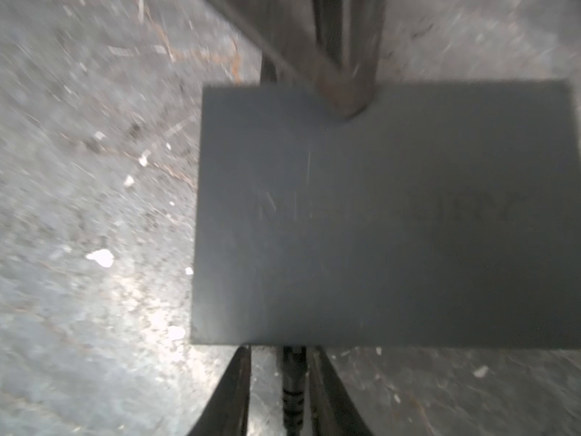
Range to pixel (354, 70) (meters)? 0.095m
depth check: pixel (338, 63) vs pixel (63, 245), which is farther pixel (63, 245)
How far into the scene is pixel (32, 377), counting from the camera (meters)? 0.112m
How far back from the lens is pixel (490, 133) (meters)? 0.111m
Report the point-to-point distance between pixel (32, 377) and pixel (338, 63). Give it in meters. 0.193m
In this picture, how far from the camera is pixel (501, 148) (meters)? 0.109m
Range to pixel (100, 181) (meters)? 0.126m
